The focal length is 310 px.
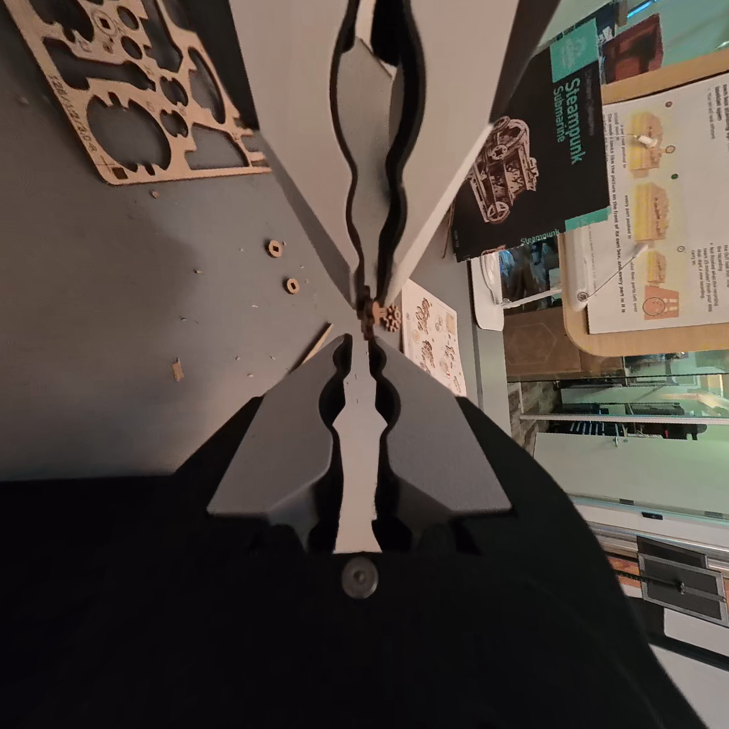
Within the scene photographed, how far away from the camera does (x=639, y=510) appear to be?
121.76 inches

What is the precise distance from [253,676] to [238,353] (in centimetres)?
14.7

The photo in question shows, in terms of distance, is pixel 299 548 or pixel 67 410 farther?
pixel 67 410

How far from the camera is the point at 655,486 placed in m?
3.237

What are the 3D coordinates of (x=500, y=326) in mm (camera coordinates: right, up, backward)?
(259, 73, -582)

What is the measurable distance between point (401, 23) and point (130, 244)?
12.9cm

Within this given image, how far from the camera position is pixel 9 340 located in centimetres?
10.4

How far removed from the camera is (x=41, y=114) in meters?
0.114

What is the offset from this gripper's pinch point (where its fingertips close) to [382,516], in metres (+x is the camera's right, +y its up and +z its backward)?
(0.017, -0.137, -0.096)

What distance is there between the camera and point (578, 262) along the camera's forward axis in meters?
0.381

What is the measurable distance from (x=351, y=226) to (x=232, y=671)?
10.3 centimetres

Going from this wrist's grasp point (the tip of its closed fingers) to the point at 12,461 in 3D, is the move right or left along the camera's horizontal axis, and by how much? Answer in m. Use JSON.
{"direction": "left", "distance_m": 0.116}

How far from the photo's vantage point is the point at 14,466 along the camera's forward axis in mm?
103

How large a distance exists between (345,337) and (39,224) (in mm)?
119

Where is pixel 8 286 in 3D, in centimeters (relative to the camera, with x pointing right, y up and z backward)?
(-12.2, 2.7, -10.5)

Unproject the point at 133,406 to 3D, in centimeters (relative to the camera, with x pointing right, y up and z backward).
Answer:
(-9.8, -1.8, -13.0)

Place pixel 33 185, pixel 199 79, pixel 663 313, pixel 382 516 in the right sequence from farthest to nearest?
pixel 663 313
pixel 382 516
pixel 199 79
pixel 33 185

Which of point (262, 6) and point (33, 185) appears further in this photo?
point (33, 185)

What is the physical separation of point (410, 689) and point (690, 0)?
518.5cm

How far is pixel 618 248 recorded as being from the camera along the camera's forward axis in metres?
0.380

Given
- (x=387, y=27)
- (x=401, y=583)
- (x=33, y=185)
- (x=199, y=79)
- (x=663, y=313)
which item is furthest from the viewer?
(x=663, y=313)

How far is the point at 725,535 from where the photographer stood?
109.69 inches

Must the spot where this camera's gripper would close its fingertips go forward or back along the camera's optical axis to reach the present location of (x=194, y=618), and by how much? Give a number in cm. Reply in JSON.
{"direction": "back", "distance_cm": 10.7}

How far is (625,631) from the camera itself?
1.87 inches

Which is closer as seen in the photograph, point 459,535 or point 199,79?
point 459,535

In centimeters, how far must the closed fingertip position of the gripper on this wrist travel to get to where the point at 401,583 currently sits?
11.5

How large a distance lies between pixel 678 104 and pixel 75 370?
24.49 inches
